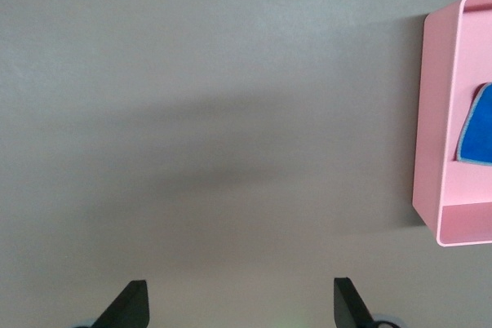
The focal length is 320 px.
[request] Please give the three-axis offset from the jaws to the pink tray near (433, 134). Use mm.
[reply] 247 to the right, 75 up, 274 forward
